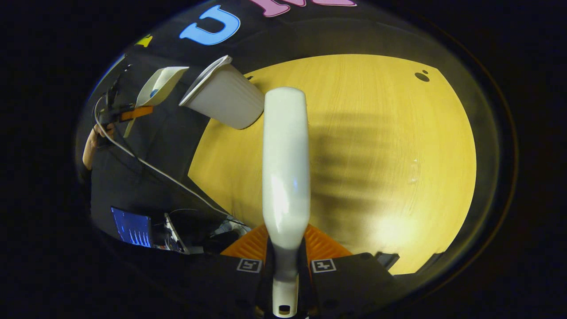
Q: Of the white broom at <285, 168> and the bin at <225, 104>, which has the smaller depth?
A: white broom
Q: Is the spot at <336, 146> nearer the camera than the wooden table at <376, 145>, or is it the reverse?
A: wooden table at <376, 145>
Q: Distance of the bin at <225, 104> relative to the wooden table at <376, 145> (centimetres)? Number only.
A: 43.5
Q: From where the camera sits, does the spot at <180, 210> lie nearer than the spot at <363, 110>?
A: No
Q: Compute the norm of the vector from the white broom at <285, 168> to the spot at <363, 110>. Answer in centimetres. Number only.
A: 31.9
Q: Give the depth of the spot at <365, 126> relative to the camera. Answer in centimetres. Number only.
A: 28.3
Q: Find the depth of the spot at <337, 122>. Answer in centimetres. Number only.
A: 32.1
